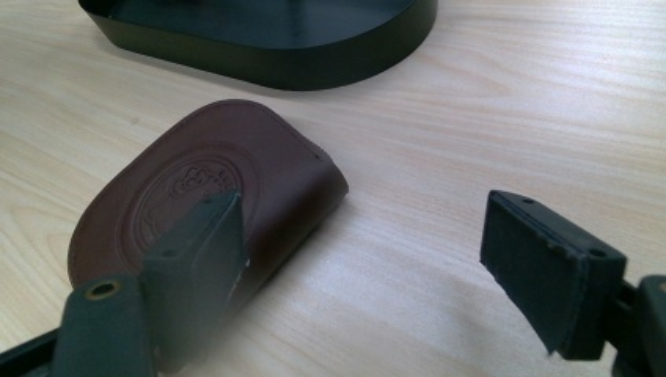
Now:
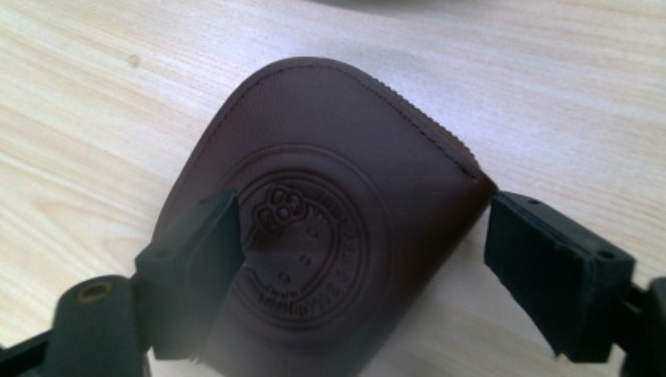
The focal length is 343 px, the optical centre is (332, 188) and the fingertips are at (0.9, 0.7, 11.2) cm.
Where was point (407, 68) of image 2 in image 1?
[309, 128]
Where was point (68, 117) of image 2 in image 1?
[70, 151]
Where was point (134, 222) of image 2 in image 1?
[76, 219]
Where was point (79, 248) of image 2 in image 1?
[24, 242]
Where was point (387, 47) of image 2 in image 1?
[299, 118]
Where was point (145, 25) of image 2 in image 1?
[151, 103]
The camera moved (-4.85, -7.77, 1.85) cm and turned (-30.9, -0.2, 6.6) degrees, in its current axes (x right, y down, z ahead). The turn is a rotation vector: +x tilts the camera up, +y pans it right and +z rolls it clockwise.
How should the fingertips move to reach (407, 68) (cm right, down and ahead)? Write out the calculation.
In image 1: (309, 128)
Lens distortion: small
With the camera's turn undone = (309, 128) rotated by (30.9, 0.2, -6.6) degrees = (282, -103)
Parallax in y = -103 - 68 = -171 px
Pixels from centre = -103 - 188 = -291 px
Depth = (focal length * move down - pixels from centre * move ahead) / parallax = (343 * (-7.77) - (-291) * 1.85) / (-171) = (-2665.11 - (-538.35)) / (-171) = -2126.76 / (-171) = 12.4 cm
Right of the camera = (x - centre x) * depth / focal length = (407 - 332) * 12.4 / 343 = 2.7 cm
Down from the camera = (y - centre y) * depth / focal length = (68 - 188) * 12.4 / 343 = -4.3 cm
From the fingertips = (right, down, depth) - fingertips = (2.7, -4.3, 12.4) - (0.9, 0.7, 11.2) = (1.8, -5.0, 1.2) cm
Between the fingers? no
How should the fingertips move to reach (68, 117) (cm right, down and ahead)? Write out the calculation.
In image 1: (70, 151)
Lens distortion: small
With the camera's turn undone = (70, 151) rotated by (30.9, 0.2, -6.6) degrees = (2, -28)
Parallax in y = -28 - 117 = -145 px
Pixels from centre = -28 - 188 = -216 px
Depth = (focal length * move down - pixels from centre * move ahead) / parallax = (343 * (-7.77) - (-216) * 1.85) / (-145) = (-2665.11 - (-399.6)) / (-145) = -2265.51 / (-145) = 15.6 cm
Right of the camera = (x - centre x) * depth / focal length = (68 - 332) * 15.6 / 343 = -12.0 cm
Down from the camera = (y - centre y) * depth / focal length = (117 - 188) * 15.6 / 343 = -3.2 cm
From the fingertips = (right, down, depth) - fingertips = (-12.0, -3.2, 15.6) - (0.9, 0.7, 11.2) = (-12.9, -3.9, 4.4) cm
Between the fingers? no
